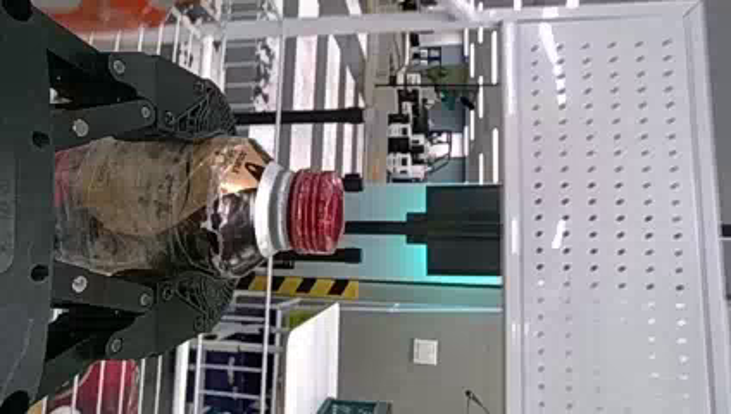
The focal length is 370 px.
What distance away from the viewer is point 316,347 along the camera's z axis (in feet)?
4.282

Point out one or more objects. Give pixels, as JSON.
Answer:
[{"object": "red cap", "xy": [316, 213]}]

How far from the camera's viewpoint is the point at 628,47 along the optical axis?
1.227 ft

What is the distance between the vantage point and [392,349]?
199.1cm

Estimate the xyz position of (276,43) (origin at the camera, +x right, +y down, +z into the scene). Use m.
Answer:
(-0.691, -1.253, 2.885)

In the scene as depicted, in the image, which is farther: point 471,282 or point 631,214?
point 471,282

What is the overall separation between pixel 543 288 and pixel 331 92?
4480mm

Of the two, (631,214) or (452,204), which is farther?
(452,204)

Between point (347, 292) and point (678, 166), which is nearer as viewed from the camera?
point (678, 166)

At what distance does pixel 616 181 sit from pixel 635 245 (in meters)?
0.063

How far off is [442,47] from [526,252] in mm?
9649

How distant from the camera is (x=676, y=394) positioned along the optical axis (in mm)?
336

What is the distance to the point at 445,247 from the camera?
1.325 metres

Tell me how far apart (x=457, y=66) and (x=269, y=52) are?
723.5 centimetres

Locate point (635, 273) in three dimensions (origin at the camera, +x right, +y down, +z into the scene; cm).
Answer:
(25.6, 6.4, 35.1)

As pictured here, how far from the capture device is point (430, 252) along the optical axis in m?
1.347

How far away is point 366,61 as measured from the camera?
6.802 meters

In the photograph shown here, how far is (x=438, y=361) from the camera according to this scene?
1.935m
